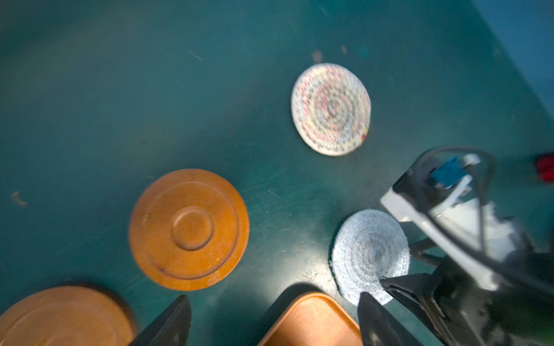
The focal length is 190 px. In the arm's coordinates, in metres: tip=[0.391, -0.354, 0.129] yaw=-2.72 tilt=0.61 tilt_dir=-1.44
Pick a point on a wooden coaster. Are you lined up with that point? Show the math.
Wooden coaster: pixel (189, 227)
Spot straight below the gripper: (249, 255)
Offset right in the picture: about -0.058 m
Offset up in the picture: about 0.028 m
Picture right, in the arm's axes = (cos(yaw), sin(yaw)) = (cos(-2.72), sin(-2.72)) = (-0.912, -0.409)
Picture up, in the arm's axes = (-sin(yaw), cos(yaw)) = (0.409, -0.912)
Move = offset right * picture right + offset up * picture up = -0.058 * (-0.912, -0.409) + 0.028 * (0.409, -0.912) = (0.064, -0.002) m
Goal = tip + move = (0.391, -0.354) + (0.064, -0.002) = (0.455, -0.356) m
Length of the move = sqrt(0.064^2 + (-0.002)^2) = 0.064 m
Lined up (within 0.02 m)? 0.064 >= 0.02, so no
